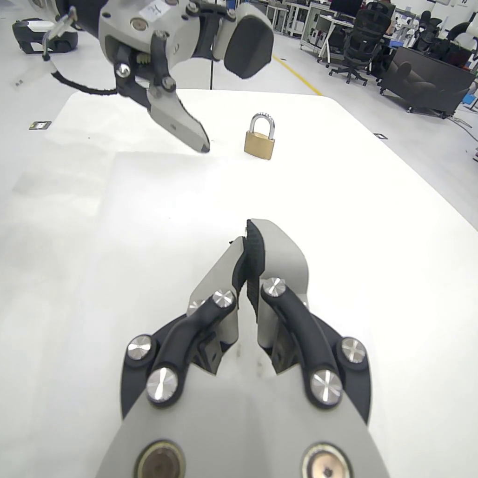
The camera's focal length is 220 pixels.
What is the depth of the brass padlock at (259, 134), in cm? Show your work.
True size ≈ 4.2 cm
Endpoints: (246, 132), (273, 137)
Size in pixels = √((273 − 246)² + (137 − 132)²) = 27 px
Depth = focal length × true size ÷ size in pixels = 220 × 4.2 ÷ 27 = 34.2 cm
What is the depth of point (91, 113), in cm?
39.9
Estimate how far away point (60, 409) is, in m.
0.128
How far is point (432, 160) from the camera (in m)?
2.150
